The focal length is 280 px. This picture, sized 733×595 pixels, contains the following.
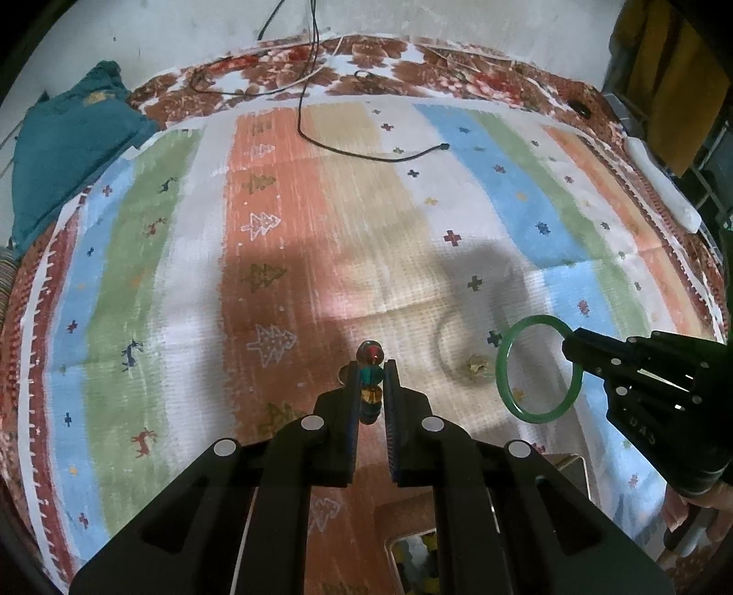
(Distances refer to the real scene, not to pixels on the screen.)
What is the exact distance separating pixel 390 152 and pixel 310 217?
15.9 cm

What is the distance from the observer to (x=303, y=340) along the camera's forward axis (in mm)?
222

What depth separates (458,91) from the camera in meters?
0.509

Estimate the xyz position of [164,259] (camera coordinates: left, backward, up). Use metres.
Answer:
(0.218, -0.236, 0.045)

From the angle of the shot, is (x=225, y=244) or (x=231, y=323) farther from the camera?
(x=225, y=244)

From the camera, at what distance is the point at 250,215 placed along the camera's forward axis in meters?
0.273

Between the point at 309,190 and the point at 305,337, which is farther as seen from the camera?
the point at 309,190

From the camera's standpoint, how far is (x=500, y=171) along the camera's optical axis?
35.7 centimetres

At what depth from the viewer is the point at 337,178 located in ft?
1.016

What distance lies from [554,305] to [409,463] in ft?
0.881

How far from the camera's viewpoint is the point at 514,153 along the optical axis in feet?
1.303

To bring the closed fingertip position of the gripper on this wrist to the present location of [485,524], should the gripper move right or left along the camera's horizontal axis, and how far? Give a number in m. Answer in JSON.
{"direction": "right", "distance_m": 0.024}

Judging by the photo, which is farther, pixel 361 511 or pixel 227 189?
pixel 227 189

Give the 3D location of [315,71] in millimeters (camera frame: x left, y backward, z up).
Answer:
(122, -457, 508)

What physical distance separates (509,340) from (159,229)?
366mm

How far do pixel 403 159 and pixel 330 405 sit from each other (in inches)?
13.41

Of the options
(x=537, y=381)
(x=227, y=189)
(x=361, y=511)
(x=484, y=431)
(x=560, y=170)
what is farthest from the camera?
(x=560, y=170)

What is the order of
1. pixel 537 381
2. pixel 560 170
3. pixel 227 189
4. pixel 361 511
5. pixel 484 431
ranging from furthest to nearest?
pixel 560 170
pixel 227 189
pixel 537 381
pixel 484 431
pixel 361 511

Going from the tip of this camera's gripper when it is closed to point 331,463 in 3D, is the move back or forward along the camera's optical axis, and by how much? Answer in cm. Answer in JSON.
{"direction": "back", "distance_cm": 6.4}

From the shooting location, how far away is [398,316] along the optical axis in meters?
0.240

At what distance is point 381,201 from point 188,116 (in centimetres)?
46.6

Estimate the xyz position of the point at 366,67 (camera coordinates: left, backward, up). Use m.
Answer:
(0.010, -0.484, 0.541)

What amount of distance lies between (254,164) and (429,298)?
0.276 meters

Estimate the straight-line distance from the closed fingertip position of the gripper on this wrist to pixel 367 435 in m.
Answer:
0.089

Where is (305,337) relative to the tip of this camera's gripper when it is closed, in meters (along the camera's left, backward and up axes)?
(0.053, -0.093, 0.006)

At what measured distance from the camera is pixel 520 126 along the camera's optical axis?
18.49 inches

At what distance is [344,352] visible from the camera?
8.73 inches
